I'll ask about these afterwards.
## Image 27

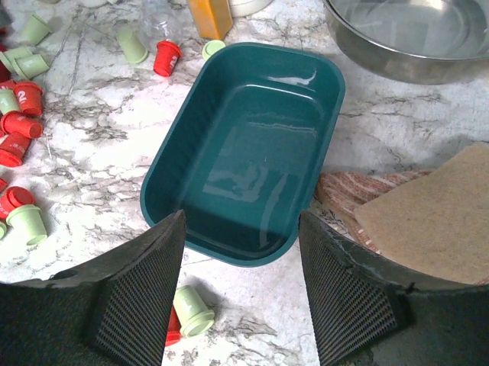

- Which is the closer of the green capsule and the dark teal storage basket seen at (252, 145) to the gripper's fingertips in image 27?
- the green capsule
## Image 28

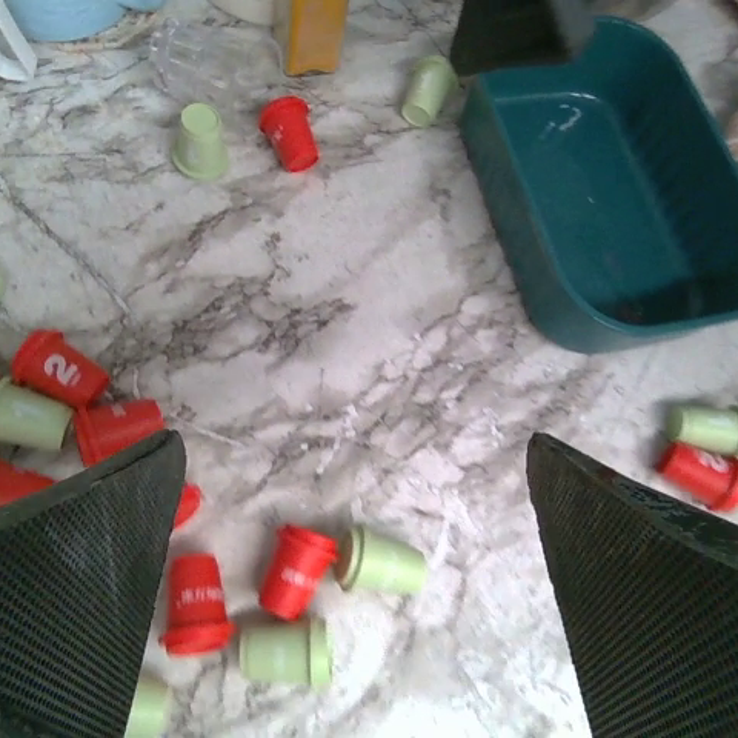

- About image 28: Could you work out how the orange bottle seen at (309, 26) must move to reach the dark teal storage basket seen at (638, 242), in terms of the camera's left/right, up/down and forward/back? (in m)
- right 0.241 meters, then down 0.139 meters, then forward 0.036 meters
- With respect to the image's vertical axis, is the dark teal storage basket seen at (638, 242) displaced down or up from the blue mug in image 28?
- down
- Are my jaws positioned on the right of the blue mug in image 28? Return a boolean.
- true
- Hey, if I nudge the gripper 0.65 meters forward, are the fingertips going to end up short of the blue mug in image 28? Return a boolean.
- false
